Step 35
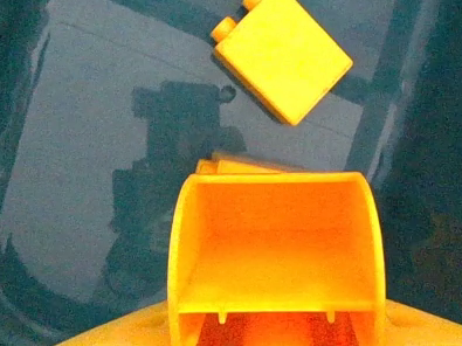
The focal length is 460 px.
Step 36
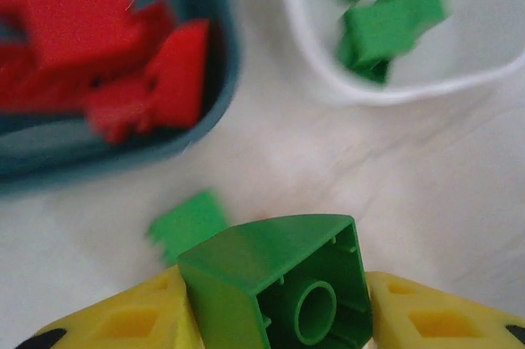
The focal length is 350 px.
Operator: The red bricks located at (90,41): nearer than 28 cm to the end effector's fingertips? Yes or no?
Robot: Yes.
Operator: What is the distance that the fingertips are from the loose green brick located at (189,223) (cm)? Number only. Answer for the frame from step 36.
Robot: 11.6
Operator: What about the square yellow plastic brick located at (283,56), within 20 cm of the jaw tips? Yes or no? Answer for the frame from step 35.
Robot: Yes.
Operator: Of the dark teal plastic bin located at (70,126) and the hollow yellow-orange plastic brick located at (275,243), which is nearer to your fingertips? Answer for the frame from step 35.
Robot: hollow yellow-orange plastic brick
